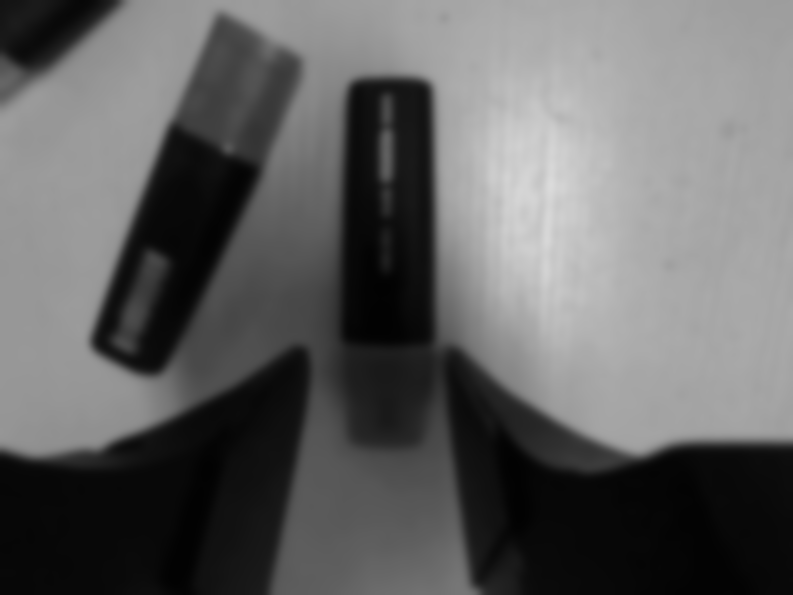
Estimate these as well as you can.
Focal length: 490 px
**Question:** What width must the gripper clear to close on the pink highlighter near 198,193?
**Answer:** It measures about 2.7 cm.

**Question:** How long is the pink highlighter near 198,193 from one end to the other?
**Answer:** Maybe 10.3 cm.

